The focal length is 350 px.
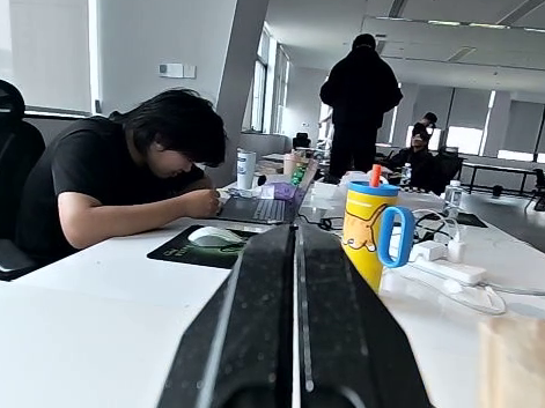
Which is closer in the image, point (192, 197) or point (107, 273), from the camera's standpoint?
point (107, 273)

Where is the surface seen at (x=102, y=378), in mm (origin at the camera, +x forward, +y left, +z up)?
(381, 180, -186)

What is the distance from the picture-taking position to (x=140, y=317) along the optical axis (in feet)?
1.67

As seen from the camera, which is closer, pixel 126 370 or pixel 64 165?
pixel 126 370

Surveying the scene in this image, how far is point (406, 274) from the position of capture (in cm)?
76.2

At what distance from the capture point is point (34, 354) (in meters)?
0.41

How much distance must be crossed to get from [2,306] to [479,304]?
76.4 centimetres

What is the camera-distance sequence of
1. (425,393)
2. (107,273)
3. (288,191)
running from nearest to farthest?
1. (425,393)
2. (107,273)
3. (288,191)

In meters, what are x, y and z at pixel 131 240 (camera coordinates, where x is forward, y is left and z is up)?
(0.826, 0.324, -0.086)

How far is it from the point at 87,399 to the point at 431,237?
907 millimetres

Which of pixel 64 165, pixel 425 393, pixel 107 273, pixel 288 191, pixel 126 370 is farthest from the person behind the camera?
pixel 288 191

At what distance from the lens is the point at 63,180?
2.866 ft

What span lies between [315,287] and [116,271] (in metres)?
0.67

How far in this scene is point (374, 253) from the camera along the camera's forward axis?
57.6 centimetres

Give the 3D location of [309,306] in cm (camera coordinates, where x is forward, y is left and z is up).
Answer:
(6.0, -0.7, -1.8)

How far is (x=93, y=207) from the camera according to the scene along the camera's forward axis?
851 mm

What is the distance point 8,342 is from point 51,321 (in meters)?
0.06

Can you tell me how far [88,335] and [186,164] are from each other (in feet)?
2.15

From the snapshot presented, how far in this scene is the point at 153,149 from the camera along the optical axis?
1.02 meters

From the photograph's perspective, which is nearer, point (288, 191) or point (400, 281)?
point (400, 281)

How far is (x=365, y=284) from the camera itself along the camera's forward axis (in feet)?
0.21

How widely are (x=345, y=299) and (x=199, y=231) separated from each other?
0.80 m

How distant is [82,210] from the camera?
0.83 m
